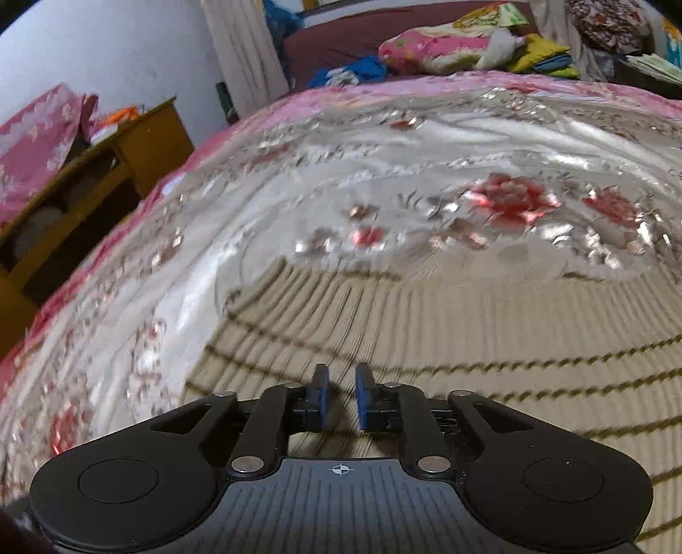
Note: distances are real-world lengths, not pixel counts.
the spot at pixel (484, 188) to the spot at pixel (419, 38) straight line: 55.2 inches
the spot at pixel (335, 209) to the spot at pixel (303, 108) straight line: 28.3 inches
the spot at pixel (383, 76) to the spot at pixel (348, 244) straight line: 58.0 inches
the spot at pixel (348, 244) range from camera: 11.9 inches
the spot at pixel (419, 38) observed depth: 44.8 inches
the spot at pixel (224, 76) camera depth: 65.4 inches
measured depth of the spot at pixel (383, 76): 52.1 inches
